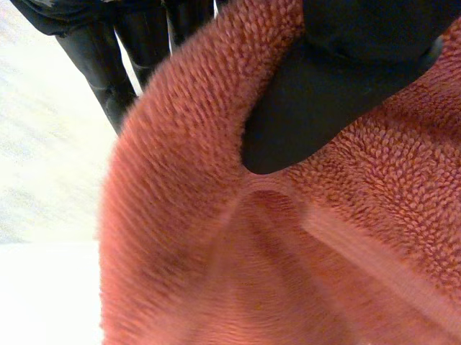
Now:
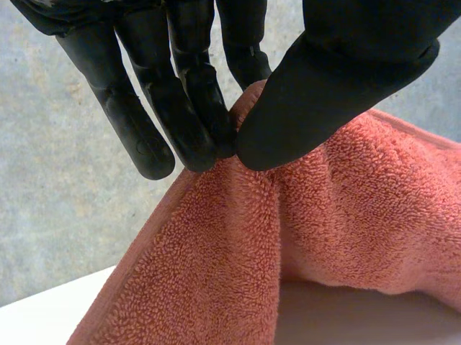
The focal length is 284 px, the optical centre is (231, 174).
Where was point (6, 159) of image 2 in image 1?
out of view
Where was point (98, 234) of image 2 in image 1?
out of view
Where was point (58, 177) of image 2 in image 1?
out of view
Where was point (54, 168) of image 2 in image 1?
out of view
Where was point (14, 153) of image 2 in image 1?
out of view
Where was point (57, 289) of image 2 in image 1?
out of view
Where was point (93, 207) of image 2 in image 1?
out of view
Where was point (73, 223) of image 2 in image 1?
out of view
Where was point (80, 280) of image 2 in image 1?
out of view
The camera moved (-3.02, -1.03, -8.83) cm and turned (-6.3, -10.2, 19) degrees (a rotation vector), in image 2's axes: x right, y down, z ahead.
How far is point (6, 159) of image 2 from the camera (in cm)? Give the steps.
In image 1: out of view, so can't triangulate
Estimated depth ≈ 58.0 cm
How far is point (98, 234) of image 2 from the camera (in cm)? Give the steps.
In image 1: out of view, so can't triangulate
Estimated depth ≈ 64.2 cm
